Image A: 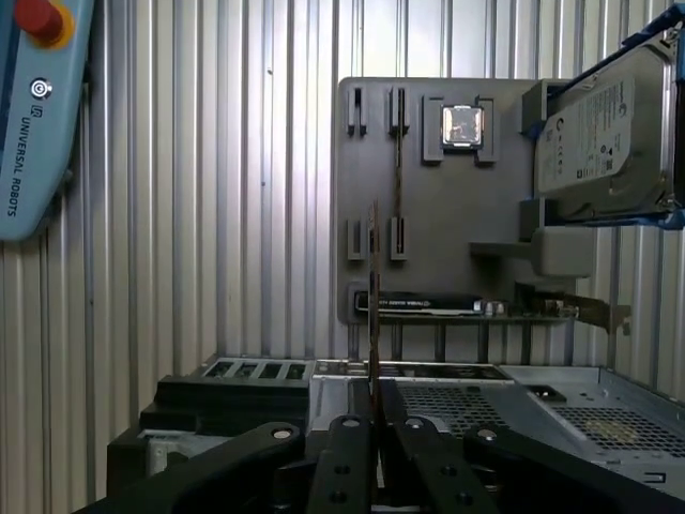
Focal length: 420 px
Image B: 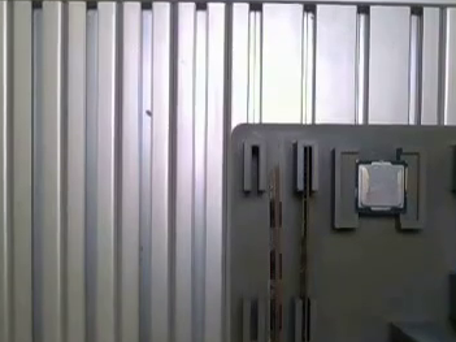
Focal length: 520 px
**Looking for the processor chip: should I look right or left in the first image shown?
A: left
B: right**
B

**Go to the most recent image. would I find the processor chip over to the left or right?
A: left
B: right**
B

